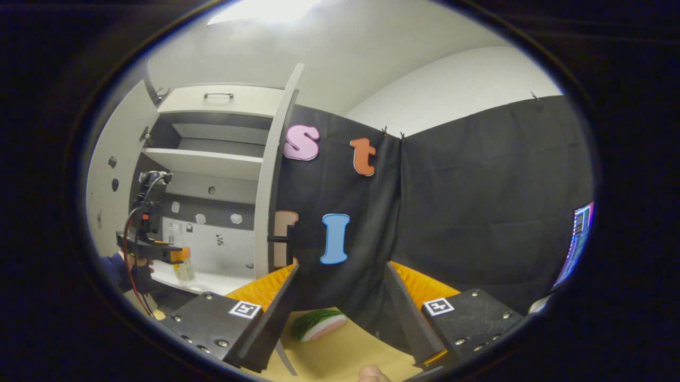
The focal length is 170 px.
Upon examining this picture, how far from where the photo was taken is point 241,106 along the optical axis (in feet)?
1.284

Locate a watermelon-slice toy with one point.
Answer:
[319, 324]

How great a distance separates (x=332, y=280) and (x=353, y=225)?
1.203 ft

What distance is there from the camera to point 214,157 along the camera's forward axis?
1.207 ft

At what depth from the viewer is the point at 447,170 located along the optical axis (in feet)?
2.446

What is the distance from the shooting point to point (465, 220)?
24.33 inches

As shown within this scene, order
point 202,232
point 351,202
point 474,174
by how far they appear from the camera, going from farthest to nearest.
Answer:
point 351,202 > point 474,174 > point 202,232

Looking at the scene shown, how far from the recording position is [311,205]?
82.8 centimetres

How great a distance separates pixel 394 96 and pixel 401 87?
146 mm

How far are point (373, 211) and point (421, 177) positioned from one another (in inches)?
13.85

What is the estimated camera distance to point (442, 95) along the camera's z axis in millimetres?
873

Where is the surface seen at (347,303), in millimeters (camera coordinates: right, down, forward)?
(39, 734, 822)

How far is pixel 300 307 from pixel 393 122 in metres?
1.650

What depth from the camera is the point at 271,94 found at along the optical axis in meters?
0.443

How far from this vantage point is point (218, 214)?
575mm

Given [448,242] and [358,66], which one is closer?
[448,242]

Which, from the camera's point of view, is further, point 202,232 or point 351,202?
point 351,202

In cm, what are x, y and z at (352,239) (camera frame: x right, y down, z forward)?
(6.4, 27.0, 88.4)
